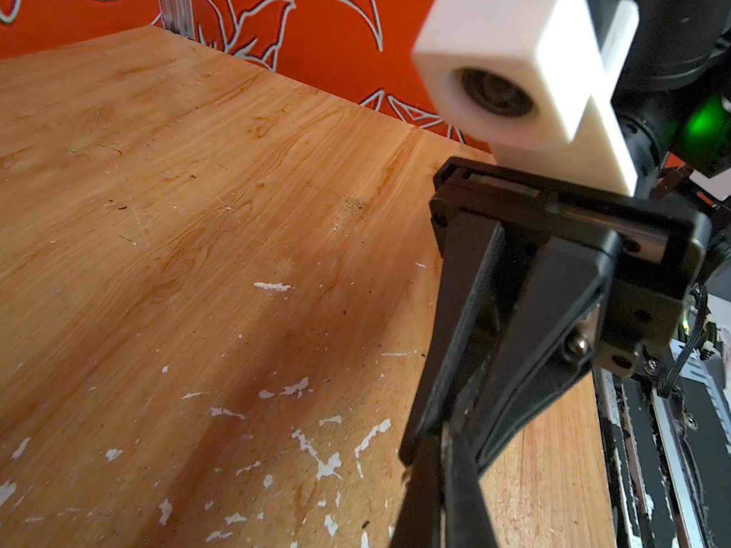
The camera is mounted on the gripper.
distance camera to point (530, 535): 9.5 inches
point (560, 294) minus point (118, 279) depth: -8.8 inches
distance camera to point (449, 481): 3.1 inches
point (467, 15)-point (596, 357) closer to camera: point (467, 15)
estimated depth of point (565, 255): 4.3 inches
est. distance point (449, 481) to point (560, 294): 2.4 inches
